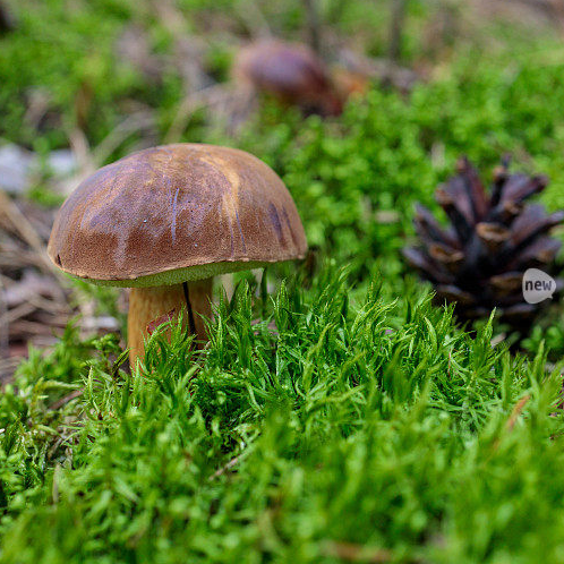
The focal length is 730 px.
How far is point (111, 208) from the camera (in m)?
0.161
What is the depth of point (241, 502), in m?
0.134
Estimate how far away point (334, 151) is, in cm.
26.6
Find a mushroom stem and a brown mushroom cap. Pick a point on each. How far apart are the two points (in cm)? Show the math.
Mushroom stem: at (167, 310), depth ≈ 18.2 cm
Brown mushroom cap: at (176, 219), depth ≈ 16.0 cm
Offset in the image plane ≈ 2.2 cm
Depth offset = 18.2 − 16.0 = 2.2 cm
Straight-line distance = √(offset in the image plane² + depth offset²) = √(2.2² + 2.2²) = 3.1 cm
